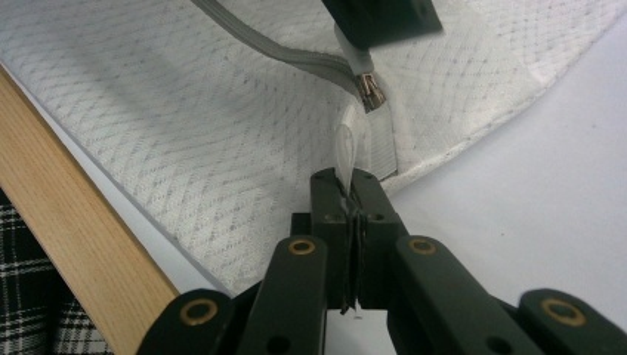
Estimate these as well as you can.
Give the pixel coordinates of the metal zipper slider.
Answer: <370, 89>
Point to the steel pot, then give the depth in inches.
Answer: no steel pot in view
Give me the depth of the spot at pixel <481, 40>. [inches] Leave out the unit.
Answer: 6.4
Relative to the camera, is the spot at pixel <317, 24> nearer than the spot at pixel <104, 264>?
Answer: no
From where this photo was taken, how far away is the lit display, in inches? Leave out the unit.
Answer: can't see any lit display
